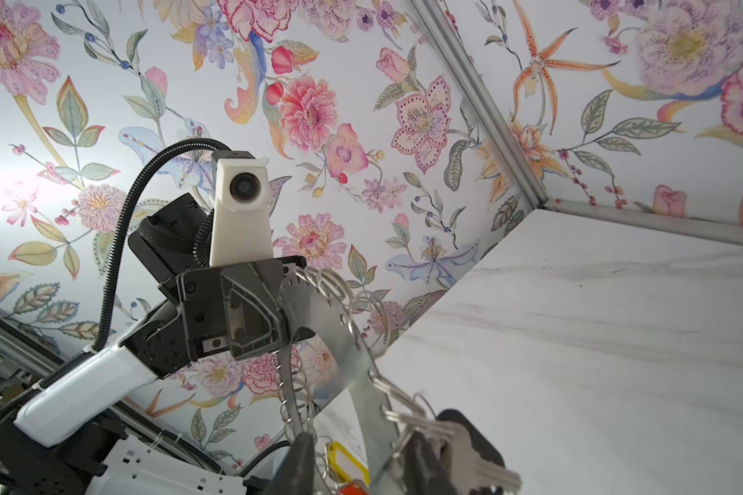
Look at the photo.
1. Give the lateral move that would center the gripper on the silver key located at (458, 463). I need it in cm.
right: 3.3
